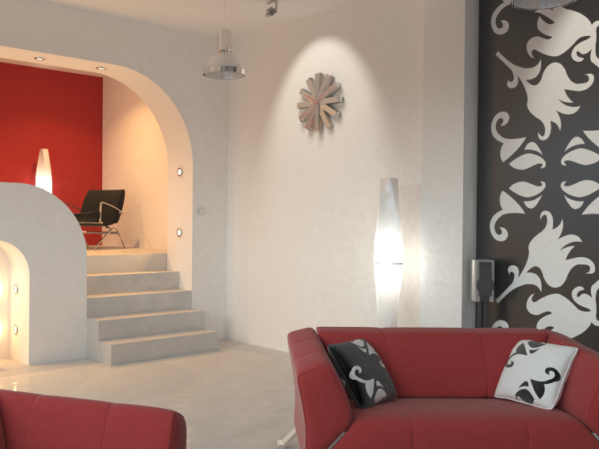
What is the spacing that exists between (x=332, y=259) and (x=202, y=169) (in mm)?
1974

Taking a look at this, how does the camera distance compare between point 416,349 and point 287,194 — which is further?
point 287,194

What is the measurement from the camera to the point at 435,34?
602cm

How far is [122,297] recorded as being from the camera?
737 centimetres

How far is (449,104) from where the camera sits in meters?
5.93

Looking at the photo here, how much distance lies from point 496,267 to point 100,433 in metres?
3.96

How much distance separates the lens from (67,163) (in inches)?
397

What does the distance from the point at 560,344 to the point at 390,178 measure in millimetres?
2218

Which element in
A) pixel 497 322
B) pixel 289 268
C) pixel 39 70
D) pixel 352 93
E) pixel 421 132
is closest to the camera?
pixel 497 322

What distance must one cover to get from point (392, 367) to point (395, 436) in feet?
2.29

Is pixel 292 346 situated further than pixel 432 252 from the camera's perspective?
No

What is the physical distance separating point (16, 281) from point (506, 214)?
4.61 meters

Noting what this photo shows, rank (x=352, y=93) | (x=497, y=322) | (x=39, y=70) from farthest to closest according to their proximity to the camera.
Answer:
(x=39, y=70) > (x=352, y=93) > (x=497, y=322)

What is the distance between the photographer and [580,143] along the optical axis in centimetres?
536

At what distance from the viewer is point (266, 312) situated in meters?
7.83

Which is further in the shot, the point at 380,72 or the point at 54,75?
the point at 54,75

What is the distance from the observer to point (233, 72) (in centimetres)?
651

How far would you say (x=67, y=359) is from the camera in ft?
22.8

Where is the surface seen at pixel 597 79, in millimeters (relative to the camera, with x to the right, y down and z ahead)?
(2142, -1048, 5266)

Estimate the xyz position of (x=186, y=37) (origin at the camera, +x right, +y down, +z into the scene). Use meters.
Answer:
(-1.26, -2.09, 7.89)

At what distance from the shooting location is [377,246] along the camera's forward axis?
6.07m

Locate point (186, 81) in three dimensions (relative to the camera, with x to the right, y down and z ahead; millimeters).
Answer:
(-1258, -1599, 7906)

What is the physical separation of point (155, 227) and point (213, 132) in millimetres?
1909
